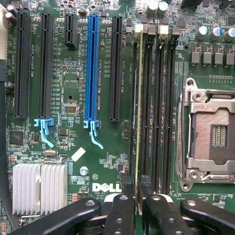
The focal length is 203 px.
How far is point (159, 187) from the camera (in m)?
0.180
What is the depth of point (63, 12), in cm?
17.9
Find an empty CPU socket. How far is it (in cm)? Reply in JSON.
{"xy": [219, 134], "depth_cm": 18.2}
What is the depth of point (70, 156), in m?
0.181
